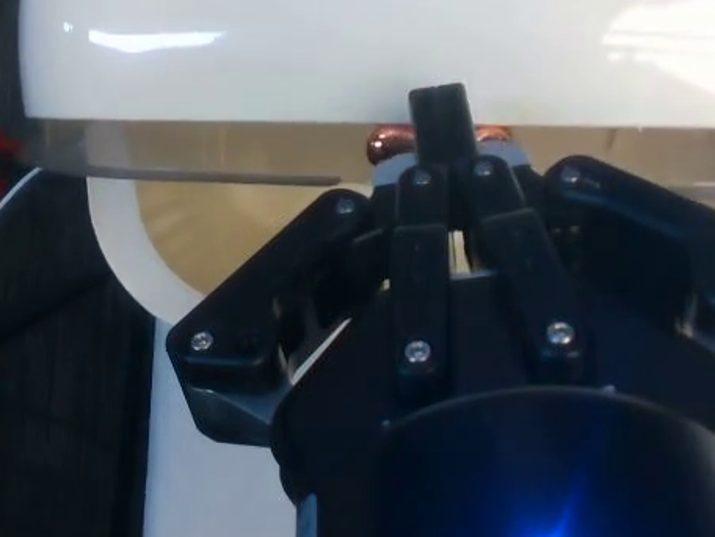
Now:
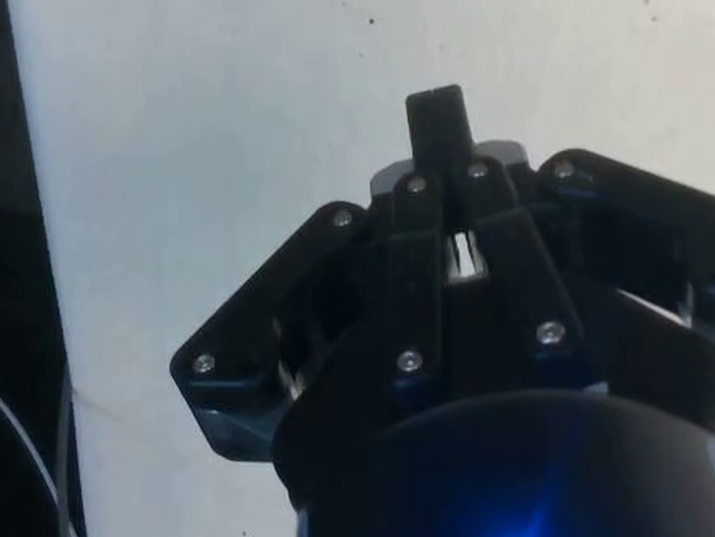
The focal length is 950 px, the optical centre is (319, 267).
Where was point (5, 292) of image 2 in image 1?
out of view
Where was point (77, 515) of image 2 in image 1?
out of view
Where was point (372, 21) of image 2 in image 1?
hidden
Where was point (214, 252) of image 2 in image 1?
out of view
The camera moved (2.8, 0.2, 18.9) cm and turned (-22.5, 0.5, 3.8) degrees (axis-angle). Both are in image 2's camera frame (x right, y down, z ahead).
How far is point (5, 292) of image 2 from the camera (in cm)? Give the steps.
Match in image 1: out of view, so can't triangulate
Depth ≈ 169.8 cm
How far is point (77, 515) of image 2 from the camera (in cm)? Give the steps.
Match in image 1: out of view, so can't triangulate
Depth ≈ 73.5 cm
